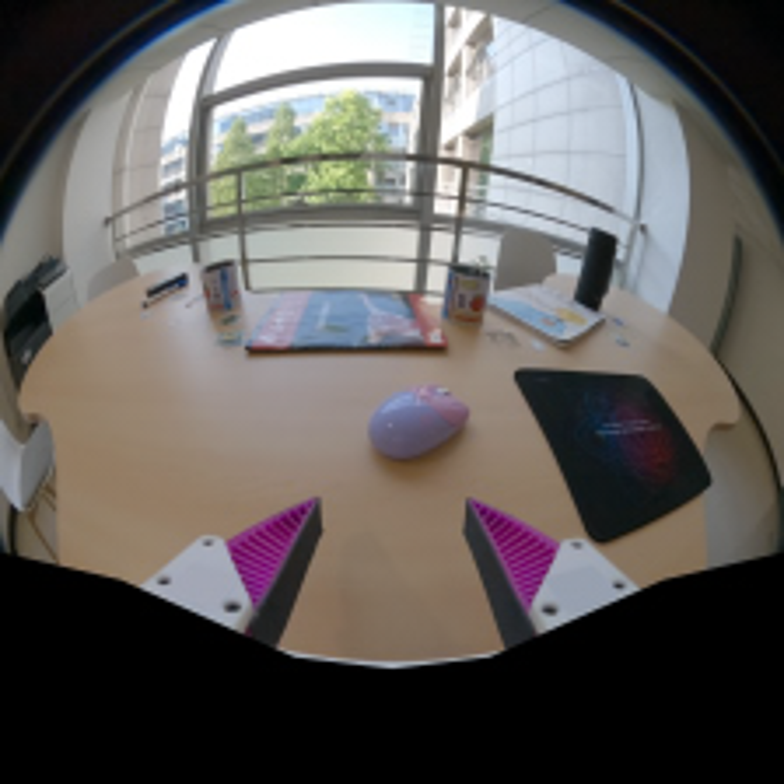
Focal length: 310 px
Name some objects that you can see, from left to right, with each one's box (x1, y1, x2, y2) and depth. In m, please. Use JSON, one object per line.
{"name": "printed cup", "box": [203, 259, 242, 312], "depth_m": 0.468}
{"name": "purple computer mouse", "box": [368, 385, 469, 458], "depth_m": 0.261}
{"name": "printed cup", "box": [444, 266, 490, 322], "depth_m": 0.434}
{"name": "white booklet", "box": [490, 284, 602, 346], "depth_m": 0.537}
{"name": "white chair", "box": [494, 228, 556, 290], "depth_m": 1.242}
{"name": "black mouse pad", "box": [514, 368, 710, 542], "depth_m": 0.256}
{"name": "black cylindrical speaker", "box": [574, 228, 616, 312], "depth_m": 0.557}

